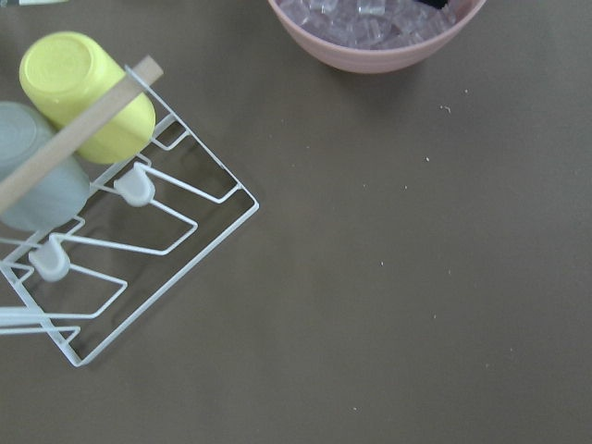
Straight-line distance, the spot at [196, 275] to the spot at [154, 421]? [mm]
Looks like 136mm.
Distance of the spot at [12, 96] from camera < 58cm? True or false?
True
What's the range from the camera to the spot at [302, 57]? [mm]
I'd estimate 439mm.
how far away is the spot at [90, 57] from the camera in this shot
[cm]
The depth is 28.1cm.
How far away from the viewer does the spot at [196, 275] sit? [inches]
16.2in from the camera.
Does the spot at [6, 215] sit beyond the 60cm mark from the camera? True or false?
False
